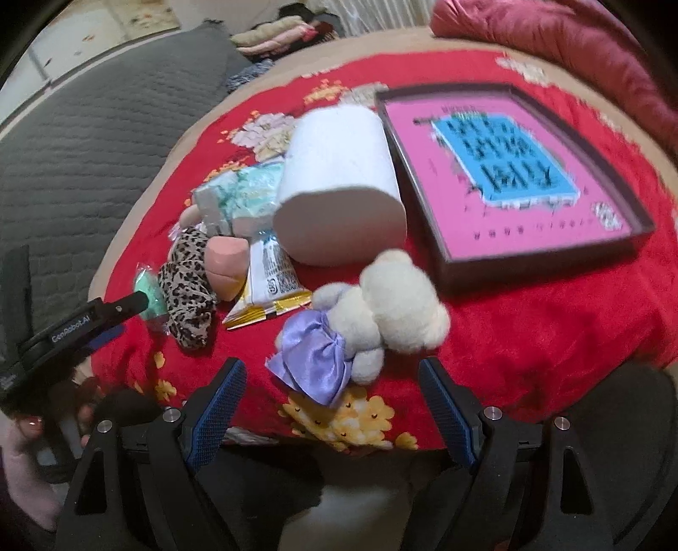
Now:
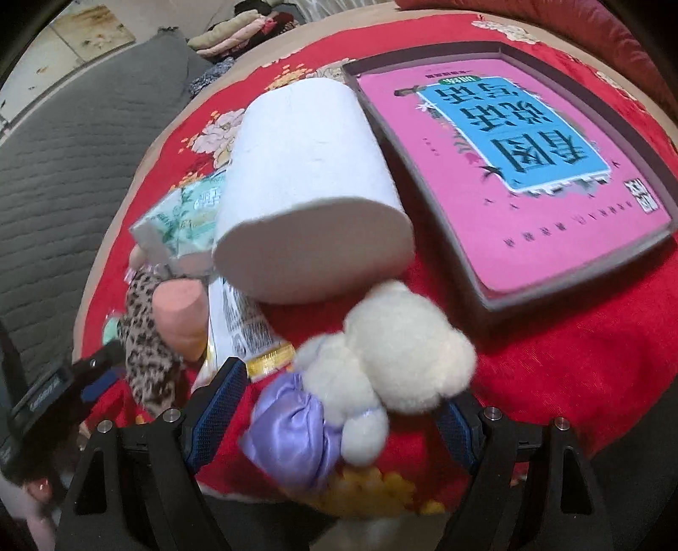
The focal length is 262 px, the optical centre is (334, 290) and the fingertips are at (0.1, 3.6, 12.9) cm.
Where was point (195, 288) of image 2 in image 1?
[242, 243]
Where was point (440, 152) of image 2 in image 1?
[439, 172]
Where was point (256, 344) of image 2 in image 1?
[286, 287]
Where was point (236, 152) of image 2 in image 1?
[295, 150]
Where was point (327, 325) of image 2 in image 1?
[340, 278]
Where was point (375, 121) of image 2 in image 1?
[393, 143]
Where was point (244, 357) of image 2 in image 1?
[274, 296]
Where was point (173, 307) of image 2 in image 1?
[226, 251]
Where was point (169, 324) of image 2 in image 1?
[218, 265]
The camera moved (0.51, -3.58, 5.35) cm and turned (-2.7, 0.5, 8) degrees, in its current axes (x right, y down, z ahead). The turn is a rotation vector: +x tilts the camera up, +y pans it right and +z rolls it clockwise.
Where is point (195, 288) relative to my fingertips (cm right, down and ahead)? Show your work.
Match in image 1: (242, 243)
Lens distortion: large, but it has little effect on this depth
With the camera's turn undone = (242, 243) rotated by (2.7, -0.5, -8) degrees = (232, 244)
Disparity in y = 244 - 288 = -44 px
Pixels from centre = 244 - 290 = -46 px
Depth = (focal length * move down - pixels from centre * move ahead) / disparity = (262 * (-3.58) - (-46) * 5.35) / (-44) = (-937.96 - (-246.1)) / (-44) = -691.86 / (-44) = 15.7 cm
Right of the camera ~ -9.3 cm
Down from the camera ~ -0.1 cm
Offset = (right, down, depth) - fingertips = (-9.3, -0.1, 15.7) - (0.1, 3.6, 12.9) = (-9.4, -3.7, 2.8) cm
If I closed now, would that point be between the fingertips? no
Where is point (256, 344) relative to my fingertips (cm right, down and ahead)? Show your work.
Match in image 1: (286, 287)
Lens distortion: small
With the camera's turn undone = (286, 287) rotated by (2.7, -0.5, -8) degrees = (283, 282)
Disparity in y = 282 - 344 = -62 px
Pixels from centre = 282 - 290 = -8 px
Depth = (focal length * move down - pixels from centre * move ahead) / disparity = (262 * (-3.58) - (-8) * 5.35) / (-62) = (-937.96 - (-42.8)) / (-62) = -895.16 / (-62) = 14.4 cm
Right of the camera ~ -4.5 cm
Down from the camera ~ 3.2 cm
Offset = (right, down, depth) - fingertips = (-4.5, 3.2, 14.4) - (0.1, 3.6, 12.9) = (-4.6, -0.4, 1.5) cm
If I closed now, would that point be between the fingertips? no
